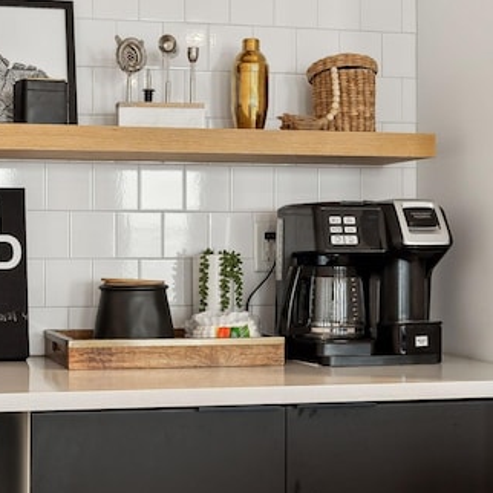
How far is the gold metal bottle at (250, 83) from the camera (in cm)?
261.5
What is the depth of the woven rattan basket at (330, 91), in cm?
260.9
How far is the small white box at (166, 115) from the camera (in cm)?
252.0
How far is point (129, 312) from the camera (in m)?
2.434
